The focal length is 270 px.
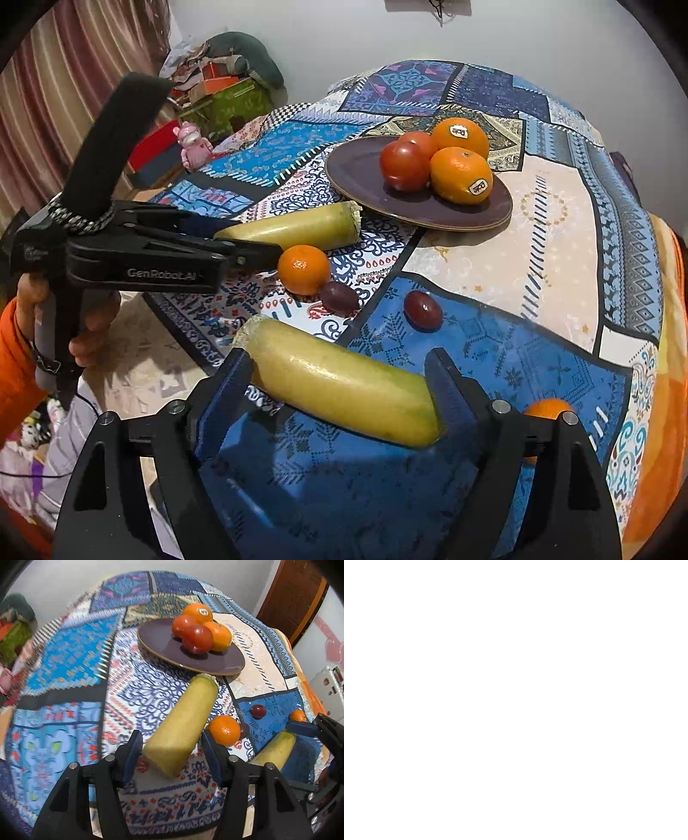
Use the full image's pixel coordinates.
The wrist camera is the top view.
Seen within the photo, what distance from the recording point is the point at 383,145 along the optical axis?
290mm

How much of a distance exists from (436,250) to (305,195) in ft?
0.472

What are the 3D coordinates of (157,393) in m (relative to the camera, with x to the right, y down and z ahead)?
(-0.106, 0.064, 0.123)

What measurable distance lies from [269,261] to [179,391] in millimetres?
103

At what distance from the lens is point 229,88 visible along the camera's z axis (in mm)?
1107

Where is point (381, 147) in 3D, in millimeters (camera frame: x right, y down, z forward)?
(55, -168, 288)

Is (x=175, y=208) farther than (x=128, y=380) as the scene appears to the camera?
Yes

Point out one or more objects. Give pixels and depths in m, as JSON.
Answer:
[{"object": "dark purple plate", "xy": [357, 172], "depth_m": 0.254}, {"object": "pink toy", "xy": [194, 143], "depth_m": 0.788}, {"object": "patchwork cloth", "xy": [559, 241], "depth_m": 0.171}]

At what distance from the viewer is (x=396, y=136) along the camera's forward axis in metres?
0.301

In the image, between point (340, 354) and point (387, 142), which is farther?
point (387, 142)

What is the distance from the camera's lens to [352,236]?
19.0 cm

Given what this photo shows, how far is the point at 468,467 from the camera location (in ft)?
0.335

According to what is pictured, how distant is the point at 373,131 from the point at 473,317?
0.334 metres

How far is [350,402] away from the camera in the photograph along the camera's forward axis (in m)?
0.108

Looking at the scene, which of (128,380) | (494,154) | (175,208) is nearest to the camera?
(128,380)

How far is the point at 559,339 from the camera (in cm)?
12.9

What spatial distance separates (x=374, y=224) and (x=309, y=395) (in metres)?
0.152

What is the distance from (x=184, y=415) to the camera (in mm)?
66
